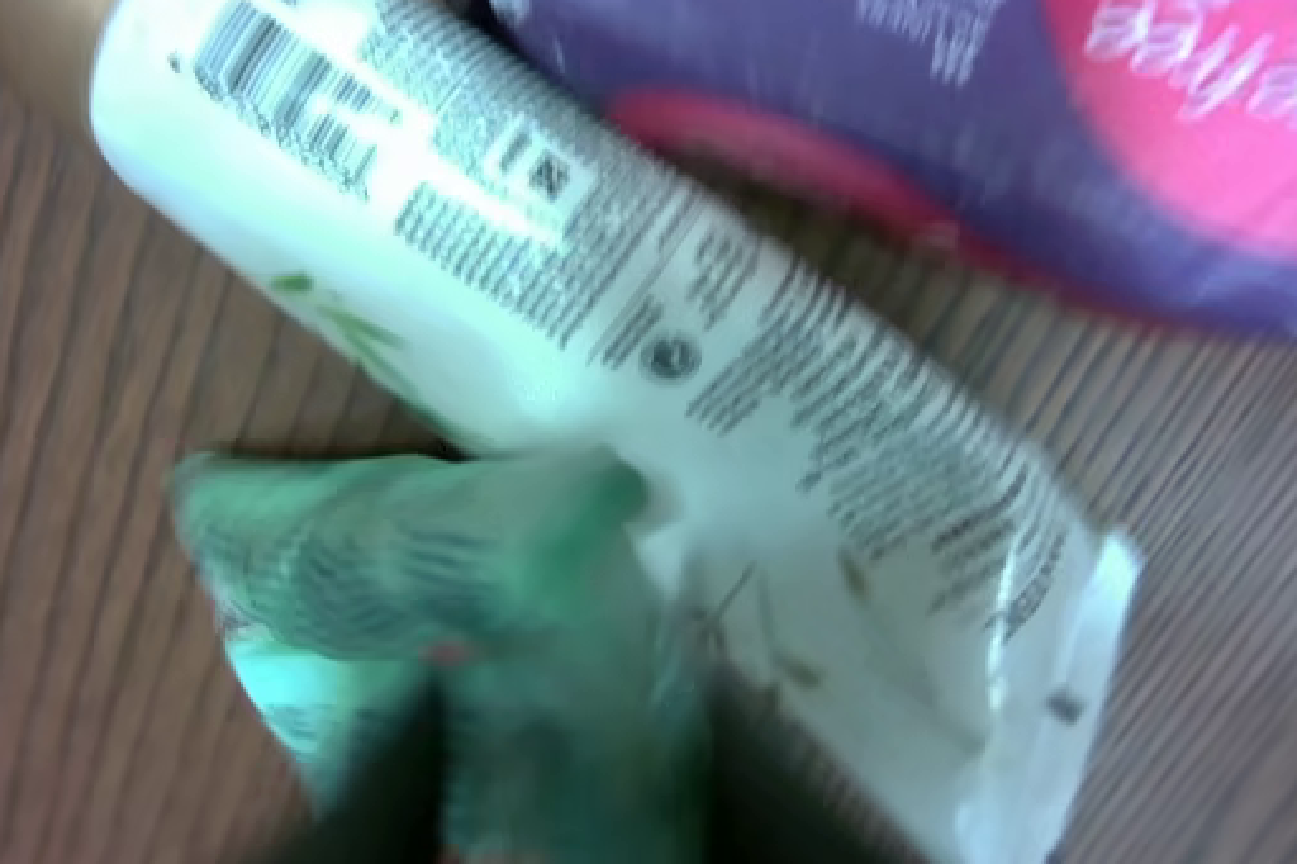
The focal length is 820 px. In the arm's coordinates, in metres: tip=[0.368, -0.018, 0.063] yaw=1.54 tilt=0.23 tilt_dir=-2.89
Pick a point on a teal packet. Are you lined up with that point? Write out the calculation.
Teal packet: pixel (414, 573)
Spot straight below the gripper: (570, 706)
Gap right in the image ≈ -0.020 m
Gap up in the image ≈ 0.012 m
Image right, in the arm's axes = (cos(yaw), sin(yaw)) = (cos(1.54), sin(1.54)) = (0.031, 1.000)
Image up, in the arm's axes = (-sin(yaw), cos(yaw)) = (-1.000, 0.031)
Move = gap right · image right + gap up · image up = -0.020 · (0.031, 1.000) + 0.012 · (-1.000, 0.031) = (-0.013, -0.020) m
Target = tip + move = (0.368, -0.018) + (-0.013, -0.020) = (0.355, -0.038) m
Length of the move = √((-0.013)² + (-0.020)²) = 0.024 m
Lined up (within 0.02 m)? 0.024 ≥ 0.02, so no
